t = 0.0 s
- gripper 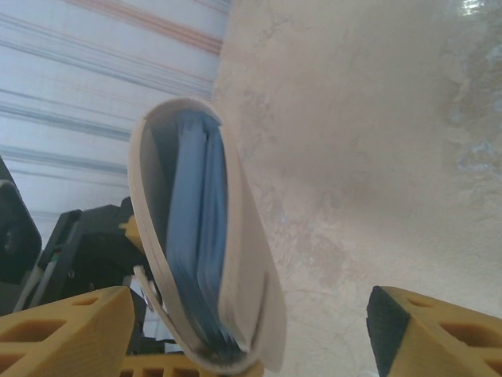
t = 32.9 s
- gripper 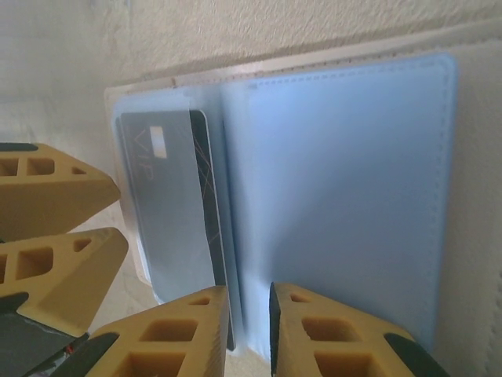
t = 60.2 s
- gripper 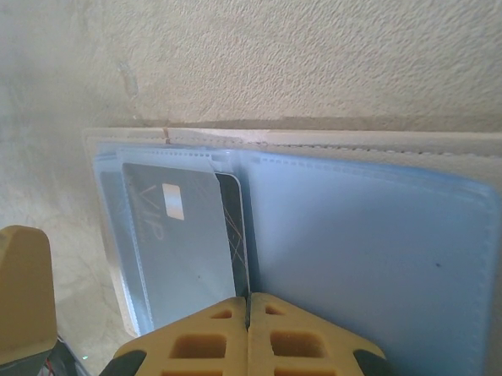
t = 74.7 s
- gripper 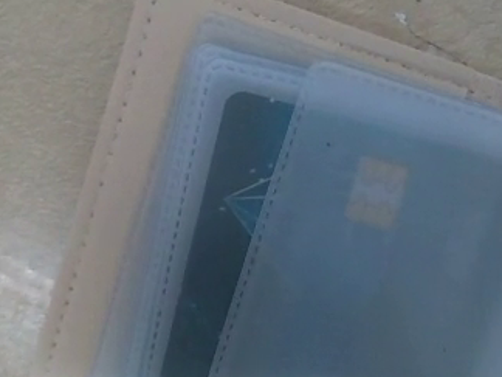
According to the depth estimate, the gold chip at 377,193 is 10 cm from the camera.
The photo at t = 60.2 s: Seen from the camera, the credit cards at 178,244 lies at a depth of 11 cm.
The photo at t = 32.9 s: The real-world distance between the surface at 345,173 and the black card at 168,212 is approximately 7 cm.
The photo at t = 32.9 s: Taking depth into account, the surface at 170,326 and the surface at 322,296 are 4 cm apart.
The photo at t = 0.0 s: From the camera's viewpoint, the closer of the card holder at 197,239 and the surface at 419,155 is the card holder at 197,239.
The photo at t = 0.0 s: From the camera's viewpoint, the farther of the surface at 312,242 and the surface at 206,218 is the surface at 312,242.
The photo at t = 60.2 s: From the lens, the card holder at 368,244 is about 7 cm away.
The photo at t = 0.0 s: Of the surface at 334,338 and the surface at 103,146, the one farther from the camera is the surface at 103,146.
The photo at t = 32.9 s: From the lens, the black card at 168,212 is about 12 cm away.
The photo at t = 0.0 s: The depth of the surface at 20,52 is 53 cm.
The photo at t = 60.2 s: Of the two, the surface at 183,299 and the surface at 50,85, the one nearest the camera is the surface at 183,299.
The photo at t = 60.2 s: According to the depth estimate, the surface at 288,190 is 8 cm from the camera.
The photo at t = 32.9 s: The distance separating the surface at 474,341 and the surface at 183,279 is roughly 9 cm.
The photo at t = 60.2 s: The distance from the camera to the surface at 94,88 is 14 cm.
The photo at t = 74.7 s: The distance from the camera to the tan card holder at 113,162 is 11 cm.
